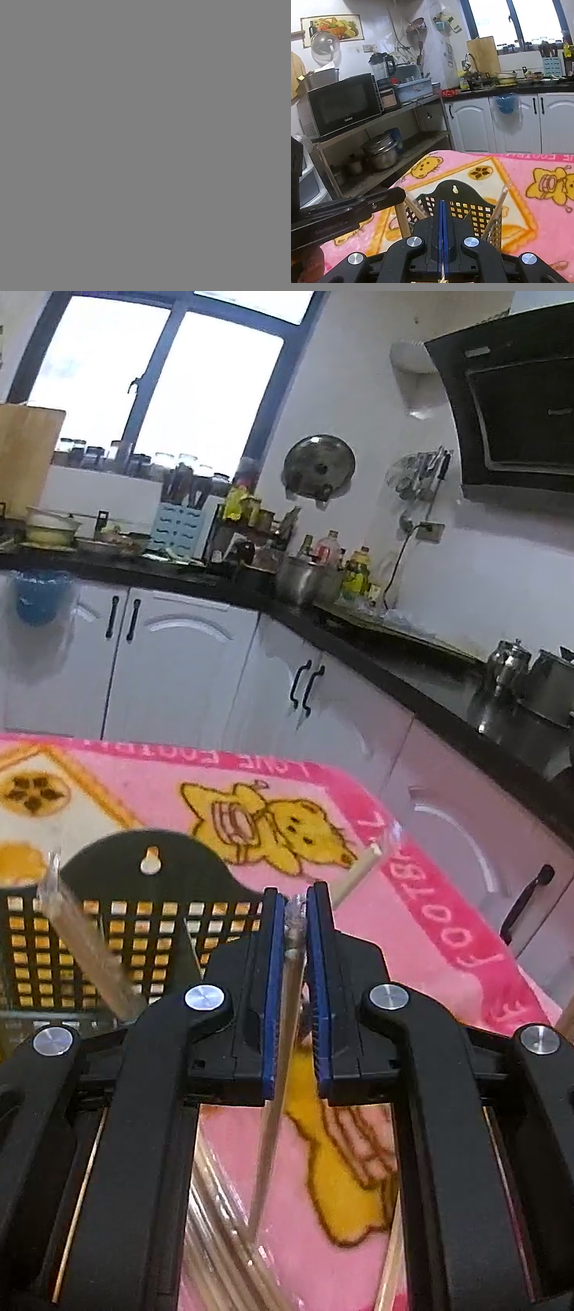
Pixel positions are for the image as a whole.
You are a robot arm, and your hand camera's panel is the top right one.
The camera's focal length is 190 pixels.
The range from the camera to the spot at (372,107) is 1.047 meters.
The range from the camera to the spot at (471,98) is 1.559 meters.
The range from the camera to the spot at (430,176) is 0.695 meters.
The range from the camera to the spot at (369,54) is 1.489 meters.
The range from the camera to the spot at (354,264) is 0.058 meters.
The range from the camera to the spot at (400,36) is 1.735 meters.
